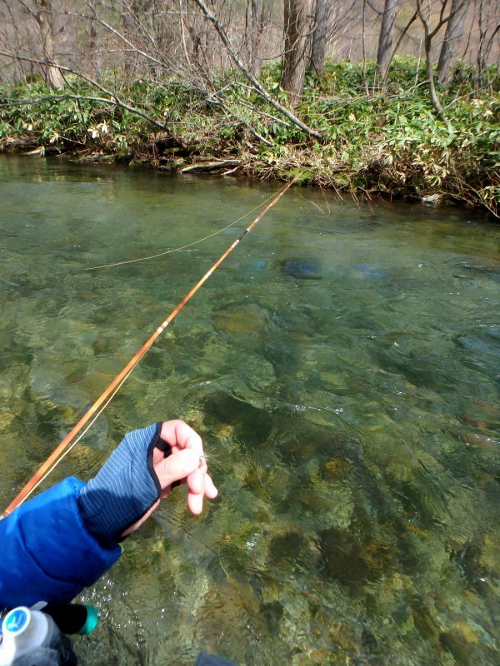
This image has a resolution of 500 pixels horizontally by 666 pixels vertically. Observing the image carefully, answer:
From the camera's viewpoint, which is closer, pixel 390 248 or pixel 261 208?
pixel 390 248

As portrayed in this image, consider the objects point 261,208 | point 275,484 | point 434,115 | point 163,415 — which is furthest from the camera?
point 434,115

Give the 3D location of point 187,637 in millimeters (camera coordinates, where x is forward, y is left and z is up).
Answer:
(1407, 196, -960)

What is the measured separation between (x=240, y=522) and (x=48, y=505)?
834 mm

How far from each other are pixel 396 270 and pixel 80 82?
12760 millimetres

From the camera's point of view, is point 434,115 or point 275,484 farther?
point 434,115

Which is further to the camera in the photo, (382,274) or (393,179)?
(393,179)

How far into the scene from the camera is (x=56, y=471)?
1989 millimetres

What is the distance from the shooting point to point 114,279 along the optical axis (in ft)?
13.3

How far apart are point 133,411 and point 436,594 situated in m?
1.61

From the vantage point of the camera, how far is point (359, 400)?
2559 mm

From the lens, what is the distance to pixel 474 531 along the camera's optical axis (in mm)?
1780

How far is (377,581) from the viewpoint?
1.60 meters

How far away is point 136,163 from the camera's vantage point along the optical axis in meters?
11.1

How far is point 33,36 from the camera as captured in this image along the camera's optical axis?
12086mm

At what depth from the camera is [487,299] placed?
12.8 ft

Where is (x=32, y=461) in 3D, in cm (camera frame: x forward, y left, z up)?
(203, 99, -59)

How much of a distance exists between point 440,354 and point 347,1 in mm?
12511

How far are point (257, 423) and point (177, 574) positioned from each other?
0.90 metres

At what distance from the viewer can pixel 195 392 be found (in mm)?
2588

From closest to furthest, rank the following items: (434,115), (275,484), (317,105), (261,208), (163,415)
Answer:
1. (275,484)
2. (163,415)
3. (261,208)
4. (434,115)
5. (317,105)

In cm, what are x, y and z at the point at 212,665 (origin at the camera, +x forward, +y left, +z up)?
(119, 10, -89)

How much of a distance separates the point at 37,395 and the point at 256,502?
1405 millimetres
